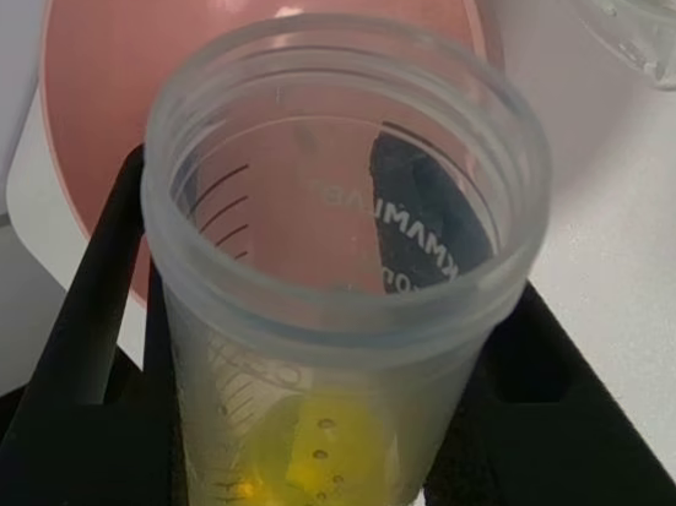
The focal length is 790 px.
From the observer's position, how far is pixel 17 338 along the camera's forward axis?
62.0 cm

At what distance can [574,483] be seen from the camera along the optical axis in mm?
75

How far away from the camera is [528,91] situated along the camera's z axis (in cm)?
25.9

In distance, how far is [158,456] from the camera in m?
0.072

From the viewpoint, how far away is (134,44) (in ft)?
0.860

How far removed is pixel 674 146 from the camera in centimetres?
24.4

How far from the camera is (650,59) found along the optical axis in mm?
239

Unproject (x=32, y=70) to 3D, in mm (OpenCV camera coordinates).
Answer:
(-142, -85, 347)

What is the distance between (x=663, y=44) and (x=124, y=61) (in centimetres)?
16.7

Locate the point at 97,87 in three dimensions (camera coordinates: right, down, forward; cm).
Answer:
(-8.2, -5.6, 25.8)

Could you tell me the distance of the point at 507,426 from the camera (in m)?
0.080

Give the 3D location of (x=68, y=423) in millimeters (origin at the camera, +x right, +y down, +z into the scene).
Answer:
(-26, 16, 74)

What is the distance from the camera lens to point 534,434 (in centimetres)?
7.9
